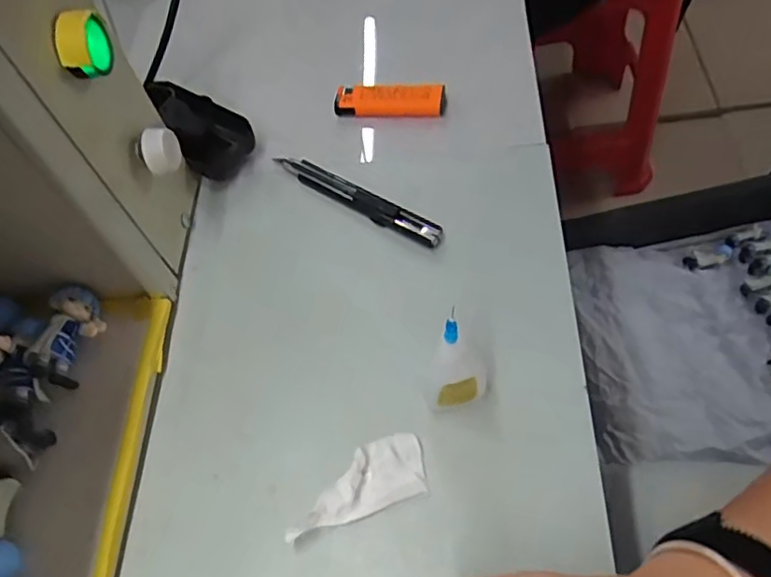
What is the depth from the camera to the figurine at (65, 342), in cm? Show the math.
Edges: (88, 289), (49, 382)
Physical size parallel to the image plane ~ 6.2 cm
Size in pixels = sqrt((88 - 49)**2 + (382 - 289)**2) = 101 px
Focal length ~ 590 px
Depth = focal length * physical size / size in pixels = 590 * 6.2 / 101 = 36.2 cm
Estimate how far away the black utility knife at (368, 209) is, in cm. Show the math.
Edges: (274, 158), (441, 241)
Physical size parallel to the image plane ~ 12.8 cm
Size in pixels = sqrt((441 - 274)**2 + (241 - 158)**2) = 186 px
Depth = focal length * physical size / size in pixels = 590 * 12.8 / 186 = 40.6 cm
